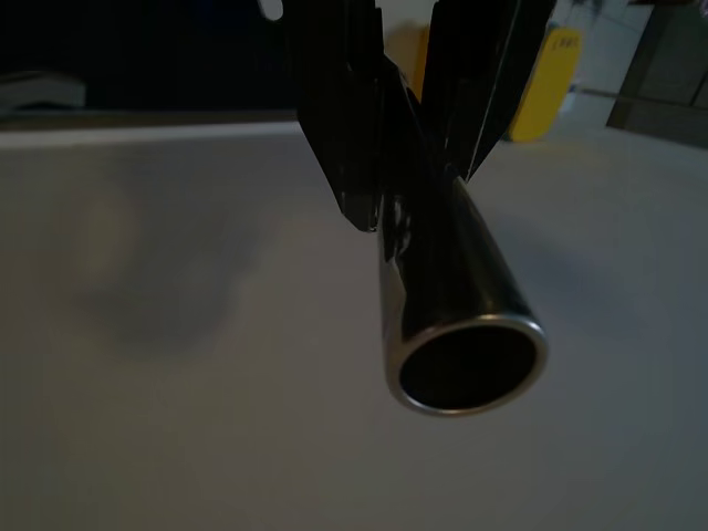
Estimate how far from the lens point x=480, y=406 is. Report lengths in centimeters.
7

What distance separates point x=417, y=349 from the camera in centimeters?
6

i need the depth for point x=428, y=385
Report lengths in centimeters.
7

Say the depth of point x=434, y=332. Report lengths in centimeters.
6

